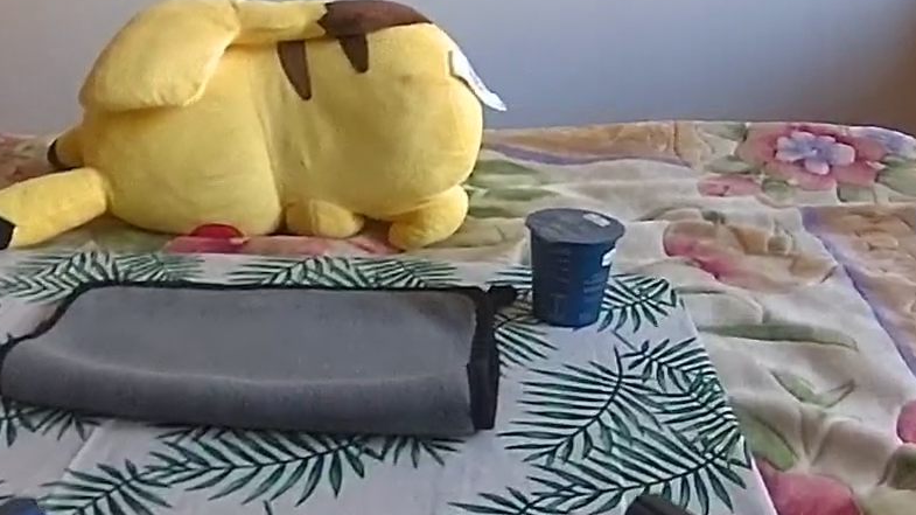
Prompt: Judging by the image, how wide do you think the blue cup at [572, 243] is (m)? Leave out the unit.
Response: 0.053

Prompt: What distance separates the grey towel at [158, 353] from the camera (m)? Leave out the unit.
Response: 0.523

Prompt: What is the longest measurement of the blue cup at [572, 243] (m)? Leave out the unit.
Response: 0.081

